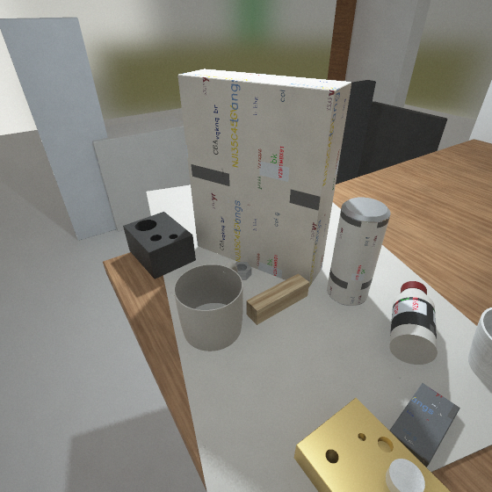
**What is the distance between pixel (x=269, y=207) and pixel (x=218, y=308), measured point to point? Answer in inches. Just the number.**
6

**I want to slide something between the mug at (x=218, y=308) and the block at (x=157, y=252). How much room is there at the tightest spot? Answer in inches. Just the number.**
3

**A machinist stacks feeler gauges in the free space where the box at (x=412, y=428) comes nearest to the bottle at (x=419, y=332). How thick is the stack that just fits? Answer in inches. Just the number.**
1

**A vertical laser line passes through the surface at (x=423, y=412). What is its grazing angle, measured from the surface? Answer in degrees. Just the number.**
90

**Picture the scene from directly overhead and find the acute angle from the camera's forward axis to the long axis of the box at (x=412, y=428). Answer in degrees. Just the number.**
47

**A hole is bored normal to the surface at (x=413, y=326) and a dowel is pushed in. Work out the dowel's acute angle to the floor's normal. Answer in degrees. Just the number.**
13

